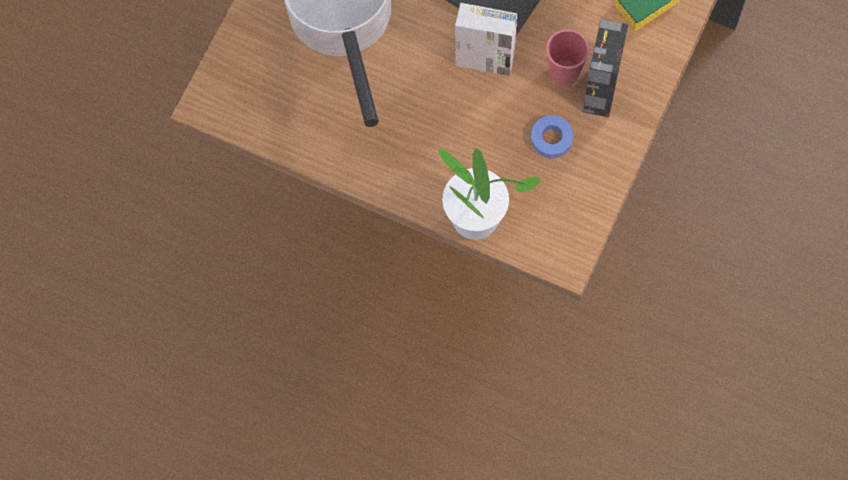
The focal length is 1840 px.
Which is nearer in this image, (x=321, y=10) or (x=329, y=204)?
(x=321, y=10)

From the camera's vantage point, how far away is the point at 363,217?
3.776m

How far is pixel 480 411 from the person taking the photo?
364.7 centimetres

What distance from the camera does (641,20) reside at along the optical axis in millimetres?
2917

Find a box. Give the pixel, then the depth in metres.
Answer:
[485,39], 2.812 metres

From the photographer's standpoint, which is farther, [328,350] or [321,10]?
[328,350]

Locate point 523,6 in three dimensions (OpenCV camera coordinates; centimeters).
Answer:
(15.9, -37.3, 295.0)

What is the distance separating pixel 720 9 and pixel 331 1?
1.156 m

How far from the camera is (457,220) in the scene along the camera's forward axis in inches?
108.63

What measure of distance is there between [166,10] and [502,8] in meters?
1.195

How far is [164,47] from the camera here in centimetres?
390.2

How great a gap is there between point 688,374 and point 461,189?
3.478 ft

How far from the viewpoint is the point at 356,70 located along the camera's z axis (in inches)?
110.91

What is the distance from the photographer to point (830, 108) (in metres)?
3.829

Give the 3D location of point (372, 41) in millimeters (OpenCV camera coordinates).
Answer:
(-82, -316, 2937)

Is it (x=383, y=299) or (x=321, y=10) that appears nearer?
(x=321, y=10)

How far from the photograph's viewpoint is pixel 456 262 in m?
3.743

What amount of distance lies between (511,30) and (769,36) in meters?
1.255
